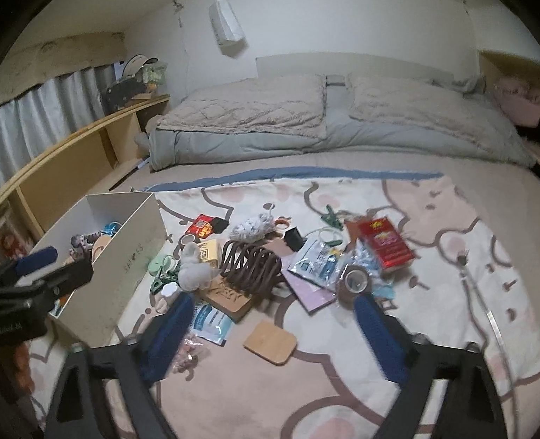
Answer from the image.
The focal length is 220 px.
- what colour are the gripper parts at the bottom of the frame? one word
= Black
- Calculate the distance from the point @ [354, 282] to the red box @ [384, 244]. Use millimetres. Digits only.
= 77
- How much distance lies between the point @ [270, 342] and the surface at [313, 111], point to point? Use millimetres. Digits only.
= 755
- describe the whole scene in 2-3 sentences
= A bed with a pale patterned cover has a pile of small mixed objects in the middle, and an open box of items sits at its left edge. Pillows and a padded headboard are at the back, with a wooden shelf and grey curtain on the left. Blurry black gripper parts show along the bottom and left of the frame.
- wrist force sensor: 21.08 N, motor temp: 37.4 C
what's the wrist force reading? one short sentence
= The wrist force sensor reads 21.08 N.
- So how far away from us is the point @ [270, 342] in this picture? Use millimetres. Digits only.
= 219
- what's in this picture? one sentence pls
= A jumble of small items is laid out on a patterned cover on a bed, with dark gripper parts in the foreground and an open box to the left.
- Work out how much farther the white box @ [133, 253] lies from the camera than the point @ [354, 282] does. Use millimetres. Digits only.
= 86
